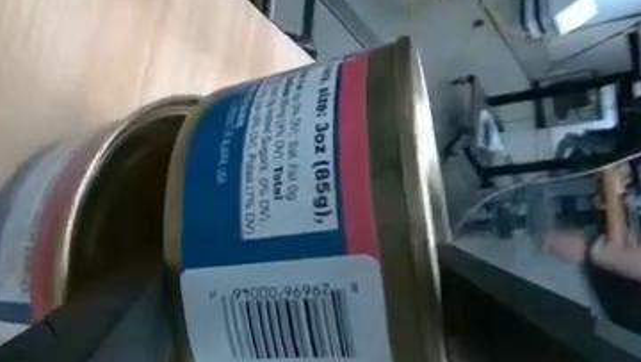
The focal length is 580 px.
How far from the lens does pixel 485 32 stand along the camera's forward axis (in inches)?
154.46

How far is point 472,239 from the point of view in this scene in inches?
126.76

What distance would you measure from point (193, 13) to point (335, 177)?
13.6 cm

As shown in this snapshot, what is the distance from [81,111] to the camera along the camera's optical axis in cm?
15.7

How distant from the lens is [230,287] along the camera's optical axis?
0.09m

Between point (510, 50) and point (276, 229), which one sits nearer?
point (276, 229)

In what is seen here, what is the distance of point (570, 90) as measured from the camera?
3534 mm

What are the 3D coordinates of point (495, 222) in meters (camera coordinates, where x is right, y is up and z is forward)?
(0.916, -0.215, 3.170)

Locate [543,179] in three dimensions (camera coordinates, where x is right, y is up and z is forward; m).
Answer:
(1.170, 0.012, 3.192)

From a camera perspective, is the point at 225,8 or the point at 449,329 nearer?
the point at 449,329

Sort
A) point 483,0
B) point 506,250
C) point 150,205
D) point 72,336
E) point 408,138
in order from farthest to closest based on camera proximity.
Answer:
point 483,0, point 506,250, point 150,205, point 408,138, point 72,336

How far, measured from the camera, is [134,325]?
3.03 inches

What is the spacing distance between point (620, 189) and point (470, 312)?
2985 mm

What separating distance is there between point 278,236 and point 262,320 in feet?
0.04

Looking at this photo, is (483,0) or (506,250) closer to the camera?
(506,250)

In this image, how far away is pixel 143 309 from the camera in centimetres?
8.0

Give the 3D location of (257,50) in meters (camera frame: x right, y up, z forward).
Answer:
(-0.026, 0.053, 0.233)

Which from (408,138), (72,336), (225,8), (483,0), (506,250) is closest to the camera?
(72,336)

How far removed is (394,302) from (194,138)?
45mm

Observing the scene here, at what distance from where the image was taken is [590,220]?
298.5 centimetres

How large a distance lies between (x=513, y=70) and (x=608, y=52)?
1.950 feet

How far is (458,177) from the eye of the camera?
323.9cm

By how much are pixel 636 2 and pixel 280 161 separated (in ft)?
14.61
